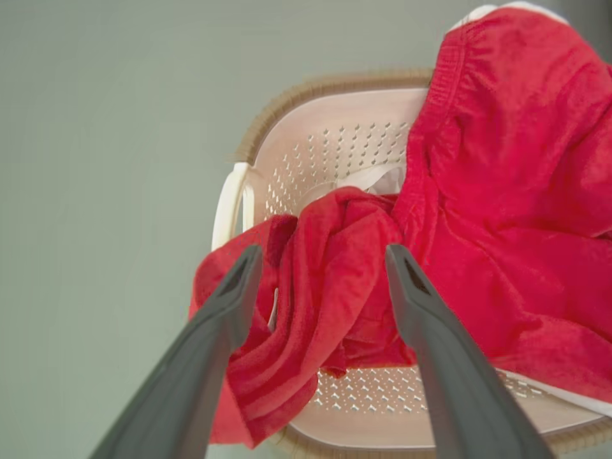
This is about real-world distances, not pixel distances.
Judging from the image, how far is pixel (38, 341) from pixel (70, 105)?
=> Approx. 271 mm.
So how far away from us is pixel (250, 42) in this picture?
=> Approx. 382 mm.
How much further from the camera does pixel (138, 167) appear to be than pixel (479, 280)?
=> Approx. 96 mm.
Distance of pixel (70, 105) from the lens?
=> Approx. 371 mm.
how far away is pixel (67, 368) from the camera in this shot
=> Approx. 327 mm.
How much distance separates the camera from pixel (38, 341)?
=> Approx. 332 mm.
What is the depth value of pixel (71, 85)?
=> Approx. 374 mm.
